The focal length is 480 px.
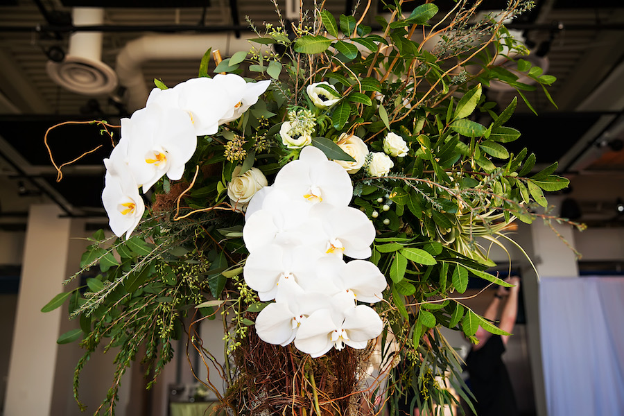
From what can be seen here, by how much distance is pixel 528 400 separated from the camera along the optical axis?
287 inches

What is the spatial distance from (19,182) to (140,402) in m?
5.53

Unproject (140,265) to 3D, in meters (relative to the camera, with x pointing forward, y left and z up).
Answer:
(0.63, 0.22, -0.08)

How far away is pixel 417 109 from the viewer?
2.42 feet

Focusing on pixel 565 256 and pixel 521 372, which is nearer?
pixel 565 256

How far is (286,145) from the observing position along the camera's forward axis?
62 cm

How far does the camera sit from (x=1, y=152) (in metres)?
4.59

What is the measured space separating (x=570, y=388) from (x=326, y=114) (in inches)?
202

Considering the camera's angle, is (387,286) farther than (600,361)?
No

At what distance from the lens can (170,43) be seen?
365cm

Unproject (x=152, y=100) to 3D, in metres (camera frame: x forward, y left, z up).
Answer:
(0.60, 0.20, 0.13)

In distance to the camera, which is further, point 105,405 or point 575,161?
point 575,161

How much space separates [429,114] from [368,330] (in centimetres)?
41

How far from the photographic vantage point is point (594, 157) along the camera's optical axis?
4.83 meters

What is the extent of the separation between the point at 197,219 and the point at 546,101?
17.5 feet

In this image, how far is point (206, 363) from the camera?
0.72 meters

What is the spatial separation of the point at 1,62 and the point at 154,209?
186 inches

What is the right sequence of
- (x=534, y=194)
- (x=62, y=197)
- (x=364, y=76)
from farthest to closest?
(x=62, y=197), (x=364, y=76), (x=534, y=194)

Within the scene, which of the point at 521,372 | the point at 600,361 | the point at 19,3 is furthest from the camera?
the point at 521,372

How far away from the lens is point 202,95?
597mm

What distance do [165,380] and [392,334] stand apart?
31.2ft

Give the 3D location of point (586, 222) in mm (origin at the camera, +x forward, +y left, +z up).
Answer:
(6668, -3798, -196)

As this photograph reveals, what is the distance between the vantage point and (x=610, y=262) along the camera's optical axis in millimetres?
6551
